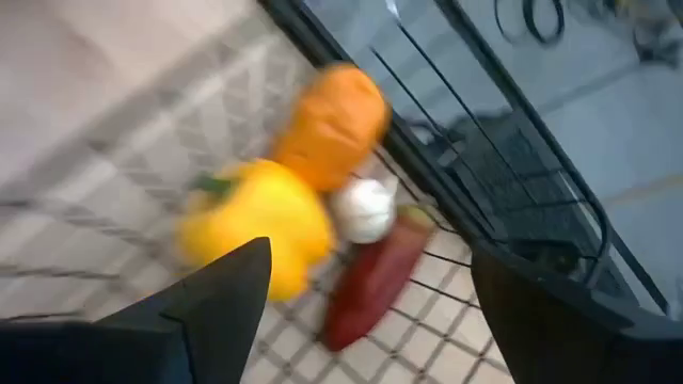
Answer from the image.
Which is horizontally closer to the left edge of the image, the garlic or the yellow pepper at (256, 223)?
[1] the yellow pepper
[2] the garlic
1
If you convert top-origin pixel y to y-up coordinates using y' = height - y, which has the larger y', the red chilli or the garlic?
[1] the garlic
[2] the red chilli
1
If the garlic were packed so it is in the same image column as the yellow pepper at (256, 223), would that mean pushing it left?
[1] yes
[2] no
1
